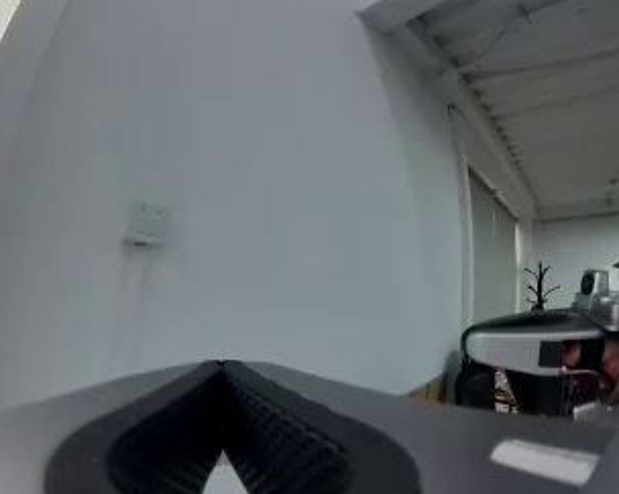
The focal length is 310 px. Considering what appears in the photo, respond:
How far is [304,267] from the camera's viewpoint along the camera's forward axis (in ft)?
2.918

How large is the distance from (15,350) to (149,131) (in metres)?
0.520

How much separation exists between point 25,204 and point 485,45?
8.459ft

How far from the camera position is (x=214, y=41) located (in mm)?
700

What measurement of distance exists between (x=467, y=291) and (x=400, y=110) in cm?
119.2

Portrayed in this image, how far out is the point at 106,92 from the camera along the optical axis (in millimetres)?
497

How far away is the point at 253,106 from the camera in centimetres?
78.5

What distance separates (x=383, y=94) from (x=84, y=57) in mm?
1263

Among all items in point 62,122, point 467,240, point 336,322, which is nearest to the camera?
point 62,122

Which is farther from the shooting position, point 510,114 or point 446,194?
point 510,114

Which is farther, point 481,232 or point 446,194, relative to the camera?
point 481,232

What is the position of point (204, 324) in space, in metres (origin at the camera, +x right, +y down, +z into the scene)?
(-0.228, 0.178, 0.652)

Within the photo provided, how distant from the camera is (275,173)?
829mm

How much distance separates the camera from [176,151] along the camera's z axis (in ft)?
2.017

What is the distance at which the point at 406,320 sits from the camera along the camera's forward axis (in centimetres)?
133.2

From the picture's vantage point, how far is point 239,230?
73.2 centimetres

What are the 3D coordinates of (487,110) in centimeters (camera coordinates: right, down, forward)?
(168.1, -118.7, 259.6)

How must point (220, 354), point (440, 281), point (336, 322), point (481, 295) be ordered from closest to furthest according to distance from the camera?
point (220, 354) → point (336, 322) → point (440, 281) → point (481, 295)

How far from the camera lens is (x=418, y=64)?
5.752 feet

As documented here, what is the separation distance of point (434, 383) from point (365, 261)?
3.128ft

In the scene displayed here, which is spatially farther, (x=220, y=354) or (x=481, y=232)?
(x=481, y=232)

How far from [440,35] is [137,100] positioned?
6.691 feet

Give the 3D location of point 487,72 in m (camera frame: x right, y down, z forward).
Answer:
(1.416, -1.268, 2.072)
